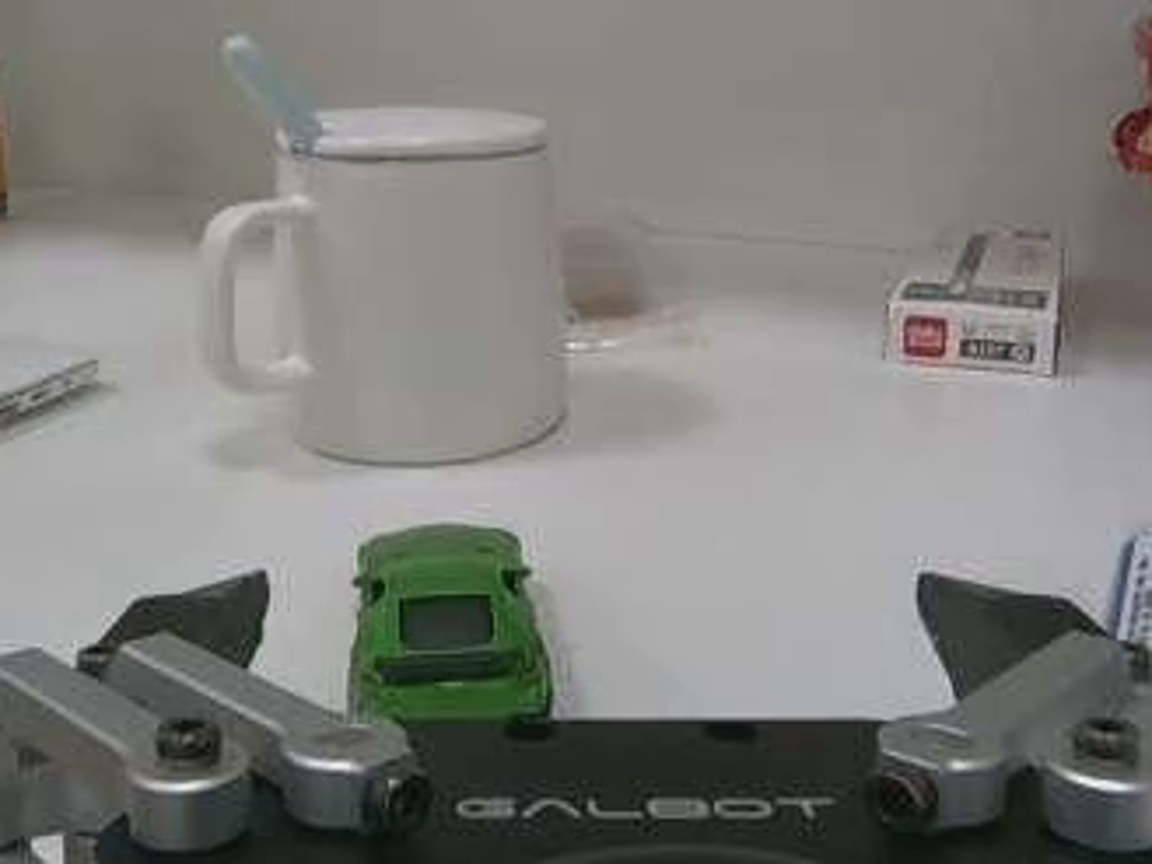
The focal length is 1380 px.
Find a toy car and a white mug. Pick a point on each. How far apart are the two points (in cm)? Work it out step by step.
Toy car: at (449, 645), depth ≈ 26.4 cm
White mug: at (411, 222), depth ≈ 38.7 cm
Offset in the image plane ≈ 8.9 cm
Depth offset = 38.7 - 26.4 = 12.3 cm
Distance = sqrt(offset in the image plane^2 + depth offset^2) = sqrt(8.9^2 + 12.3^2) = 15.2 cm
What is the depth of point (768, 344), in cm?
51.5
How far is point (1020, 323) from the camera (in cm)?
47.1
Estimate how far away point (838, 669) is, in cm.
28.8
